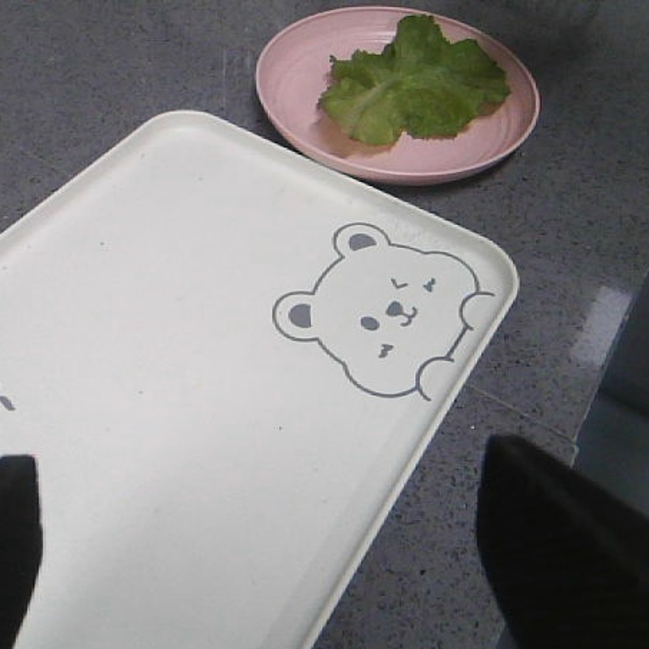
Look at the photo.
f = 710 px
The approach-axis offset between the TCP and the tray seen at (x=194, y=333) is 25.8 centimetres.
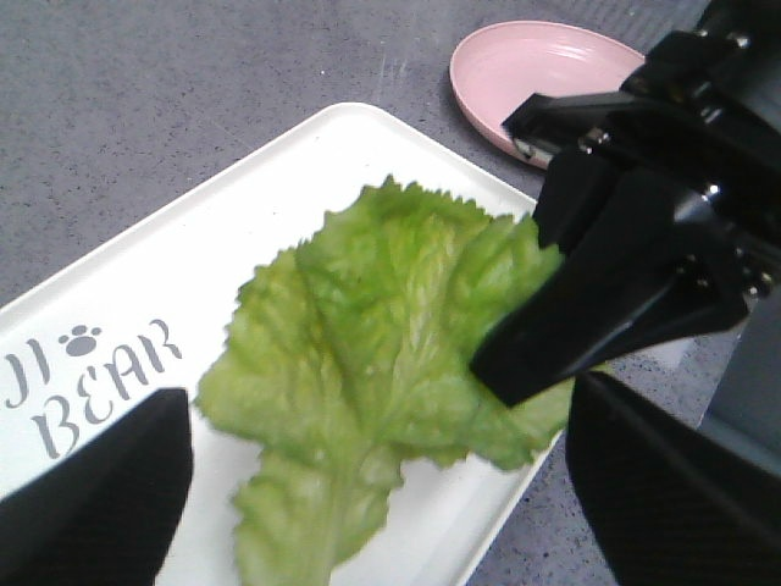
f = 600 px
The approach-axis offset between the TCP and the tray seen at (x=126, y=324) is 20.5 centimetres.
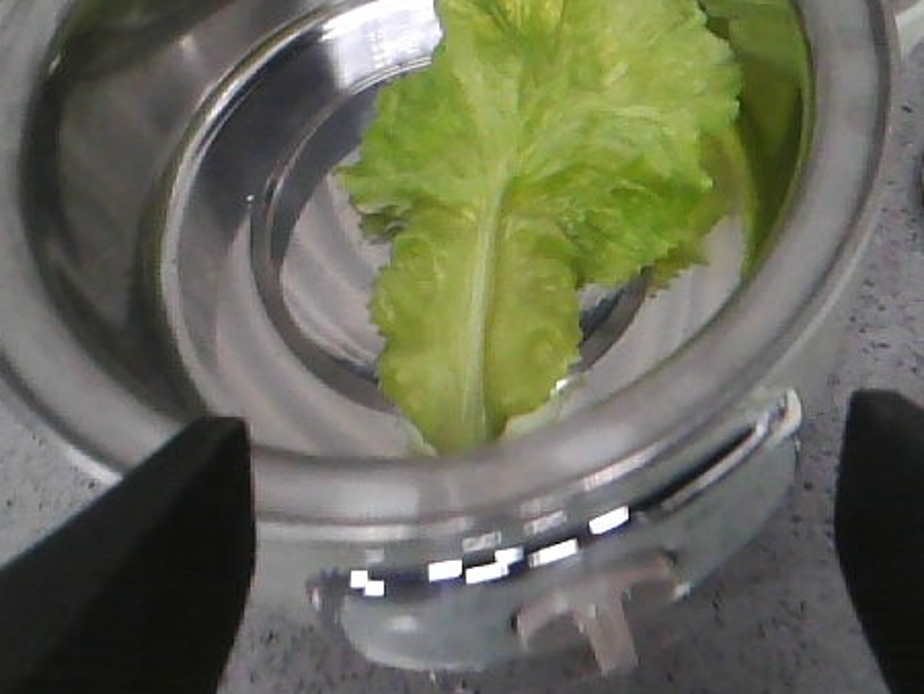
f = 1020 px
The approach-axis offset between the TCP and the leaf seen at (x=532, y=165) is 18.2 centimetres.
